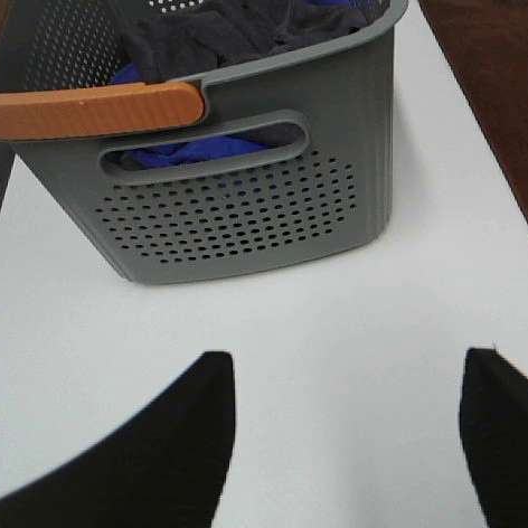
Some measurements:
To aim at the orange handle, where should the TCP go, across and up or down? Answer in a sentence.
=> To point right at the orange handle, I need to shift 0.124 m left and 0.036 m up.
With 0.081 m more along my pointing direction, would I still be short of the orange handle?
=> yes
